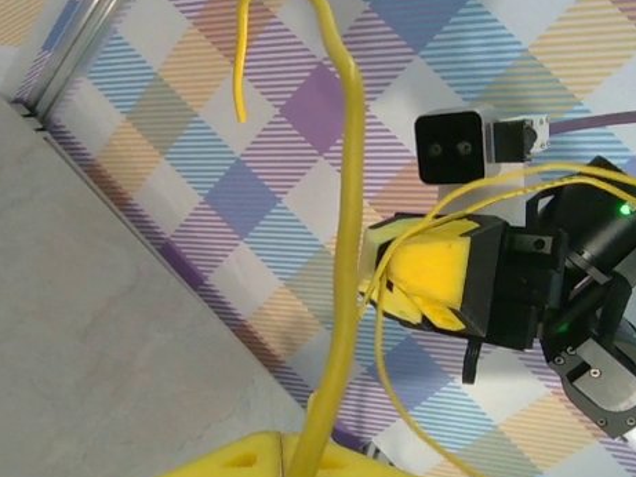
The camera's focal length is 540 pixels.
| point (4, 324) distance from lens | 49.7 centimeters |
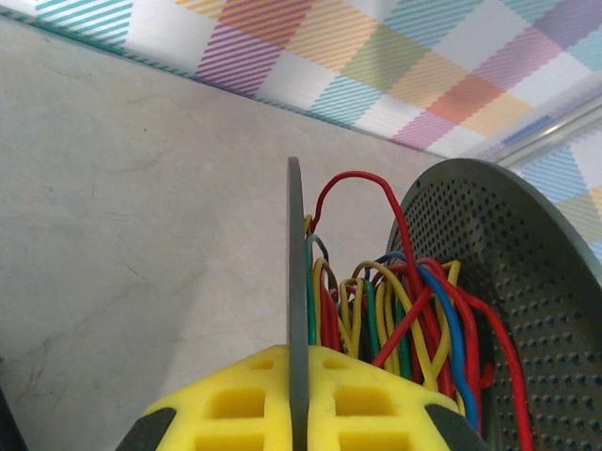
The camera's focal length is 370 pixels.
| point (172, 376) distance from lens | 33.2 centimeters |
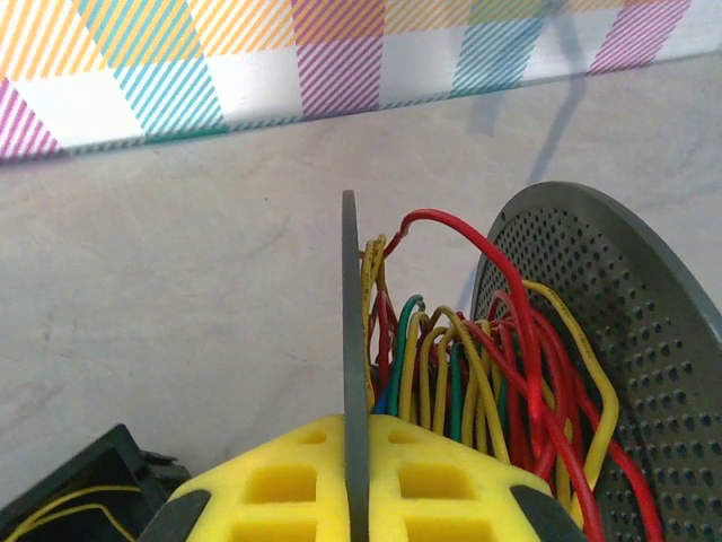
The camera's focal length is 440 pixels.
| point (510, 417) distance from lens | 11.5 centimeters |
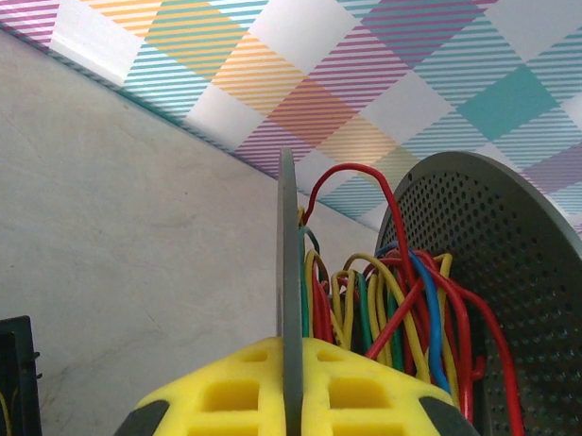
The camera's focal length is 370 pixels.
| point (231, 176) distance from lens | 53.4 centimeters |
